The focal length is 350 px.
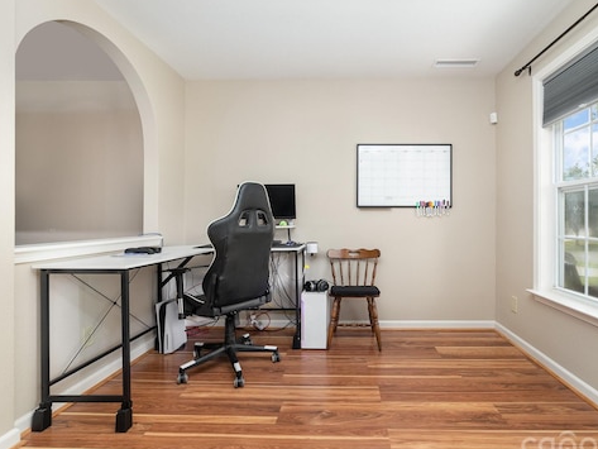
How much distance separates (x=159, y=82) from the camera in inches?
127

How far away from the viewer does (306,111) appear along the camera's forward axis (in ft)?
11.7

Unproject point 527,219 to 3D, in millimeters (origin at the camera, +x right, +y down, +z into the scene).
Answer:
(1895, -41, 2647)

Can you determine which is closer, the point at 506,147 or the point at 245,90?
the point at 506,147

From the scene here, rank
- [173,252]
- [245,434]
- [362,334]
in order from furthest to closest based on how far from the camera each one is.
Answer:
[362,334]
[173,252]
[245,434]

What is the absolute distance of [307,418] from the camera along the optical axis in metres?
1.98

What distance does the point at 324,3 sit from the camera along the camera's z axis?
2.24 meters

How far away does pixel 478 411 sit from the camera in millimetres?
1931

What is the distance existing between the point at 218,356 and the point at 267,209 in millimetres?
1134

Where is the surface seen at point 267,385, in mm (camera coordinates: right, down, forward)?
(-193, 1073, 2411)

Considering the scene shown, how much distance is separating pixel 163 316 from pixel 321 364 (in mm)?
1380

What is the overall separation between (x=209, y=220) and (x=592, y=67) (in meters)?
3.40

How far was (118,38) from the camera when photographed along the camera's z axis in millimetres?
2665

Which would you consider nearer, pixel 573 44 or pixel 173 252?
pixel 573 44

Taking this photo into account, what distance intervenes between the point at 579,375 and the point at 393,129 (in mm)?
2515

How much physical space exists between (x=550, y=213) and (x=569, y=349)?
99cm

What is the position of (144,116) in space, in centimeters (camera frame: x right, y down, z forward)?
(-130, -93, 313)

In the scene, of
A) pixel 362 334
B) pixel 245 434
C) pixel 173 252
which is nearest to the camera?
pixel 245 434

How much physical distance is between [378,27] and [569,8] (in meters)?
1.29

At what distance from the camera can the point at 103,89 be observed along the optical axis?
3.71 metres

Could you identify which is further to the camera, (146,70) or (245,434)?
(146,70)

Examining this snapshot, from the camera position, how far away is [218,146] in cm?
370

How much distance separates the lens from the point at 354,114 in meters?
3.48
